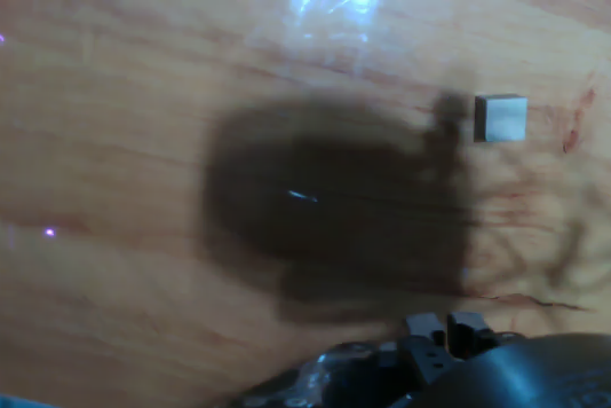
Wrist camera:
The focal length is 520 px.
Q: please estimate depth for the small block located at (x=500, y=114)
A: 37.6 cm.
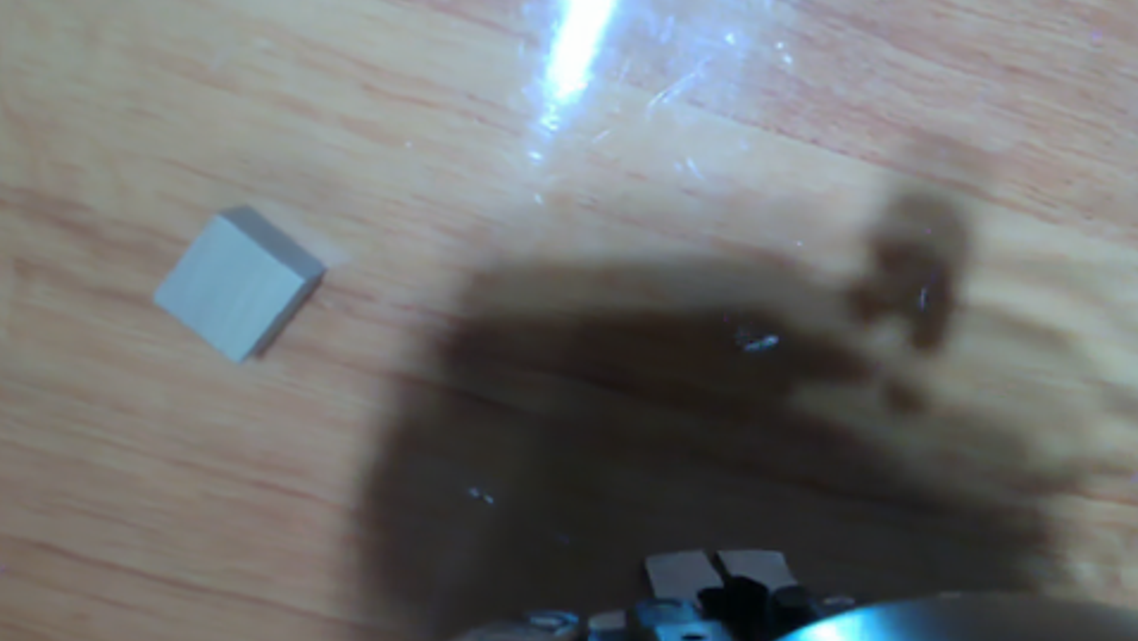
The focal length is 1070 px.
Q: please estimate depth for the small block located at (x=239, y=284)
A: 28.5 cm.
